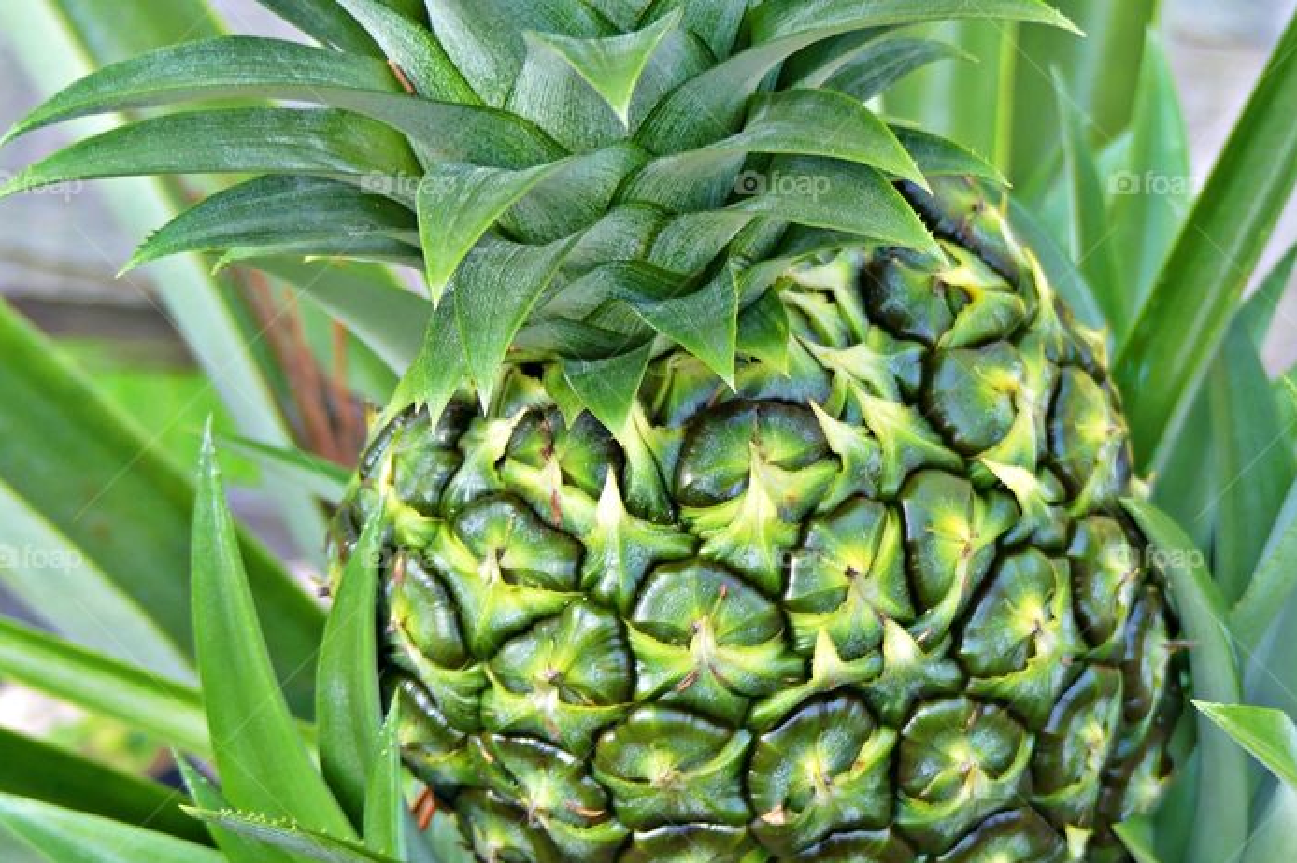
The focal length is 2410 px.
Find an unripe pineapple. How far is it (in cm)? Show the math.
Location: (798, 637)
Opposite edges: (395, 690), (1157, 585)
Apparent span = √((1157 − 395)² + (690 − 585)²) = 769 px
Physical span ≈ 10.8 cm
Depth = focal length × physical span / apparent span = 2410 × 10.8 / 769 = 33.8 cm
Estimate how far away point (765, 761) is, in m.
0.34
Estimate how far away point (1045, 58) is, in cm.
46.7
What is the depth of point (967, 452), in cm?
33.6
